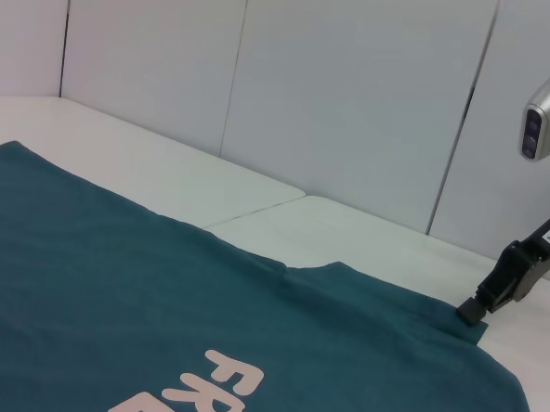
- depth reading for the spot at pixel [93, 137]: 92.0 cm
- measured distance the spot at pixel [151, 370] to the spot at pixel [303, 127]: 58.8 cm
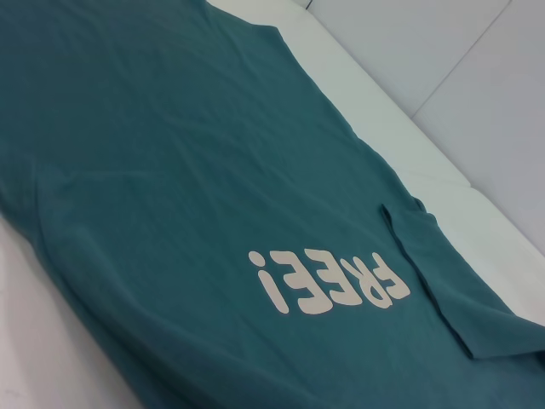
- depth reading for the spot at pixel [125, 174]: 33.4 cm
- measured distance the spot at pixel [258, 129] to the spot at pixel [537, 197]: 55.1 cm
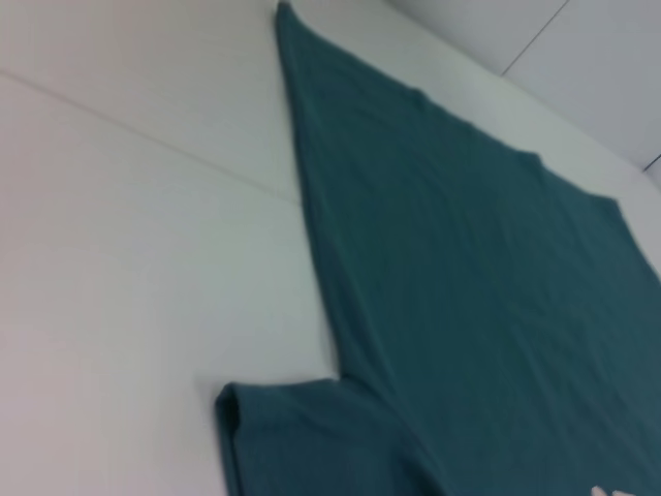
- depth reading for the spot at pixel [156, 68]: 41.1 cm
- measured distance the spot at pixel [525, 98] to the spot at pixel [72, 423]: 94.8 cm
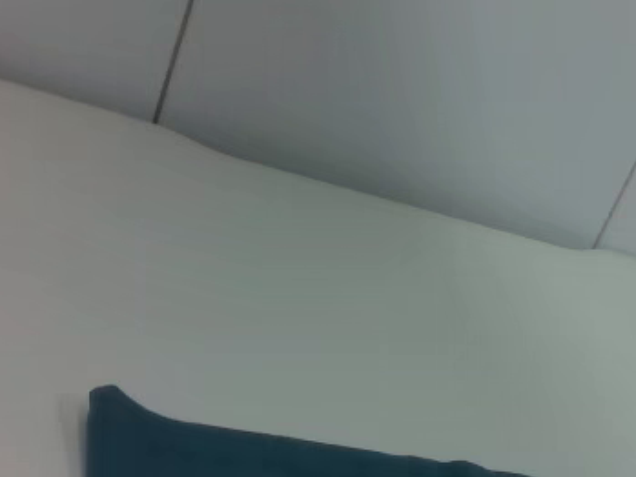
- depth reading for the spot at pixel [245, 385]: 54.1 cm
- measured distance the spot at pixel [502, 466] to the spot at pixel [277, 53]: 39.7 cm
